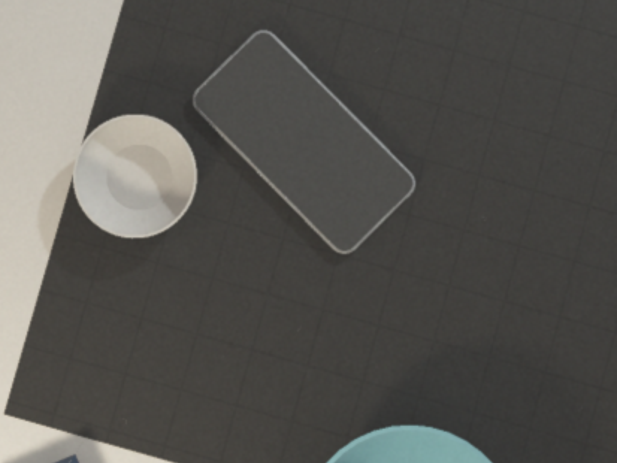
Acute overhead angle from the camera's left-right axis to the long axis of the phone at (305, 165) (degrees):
45
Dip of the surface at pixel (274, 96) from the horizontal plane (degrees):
0
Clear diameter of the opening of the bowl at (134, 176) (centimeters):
8.2
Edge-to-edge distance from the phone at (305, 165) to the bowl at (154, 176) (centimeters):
2.3
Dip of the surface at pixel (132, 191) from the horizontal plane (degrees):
0
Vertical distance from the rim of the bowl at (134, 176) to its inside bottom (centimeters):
2.2
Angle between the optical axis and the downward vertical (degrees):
4
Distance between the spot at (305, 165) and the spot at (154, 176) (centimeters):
10.8
